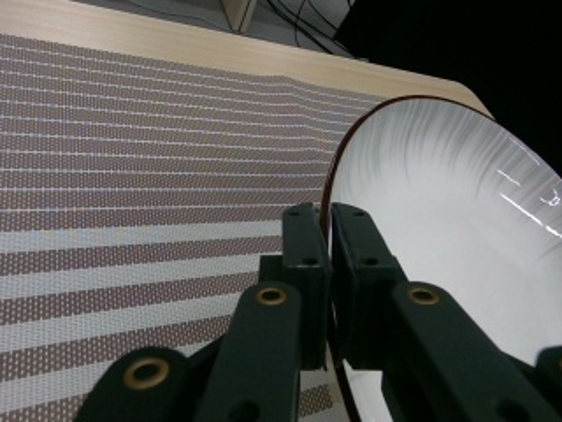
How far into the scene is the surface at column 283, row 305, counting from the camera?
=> around 0.068 m
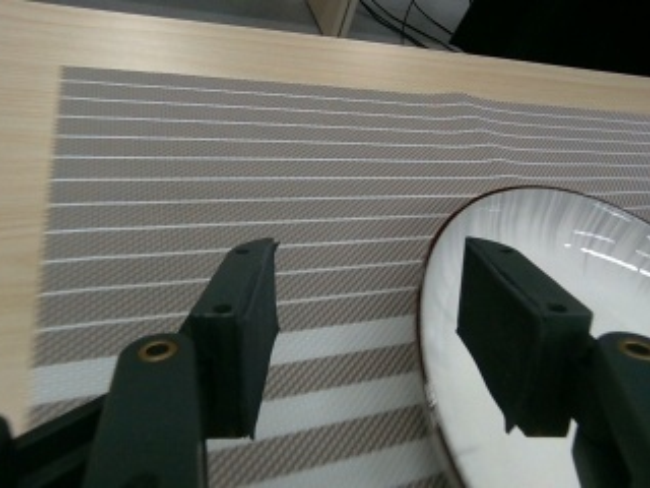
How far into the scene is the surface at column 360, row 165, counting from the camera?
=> around 0.228 m
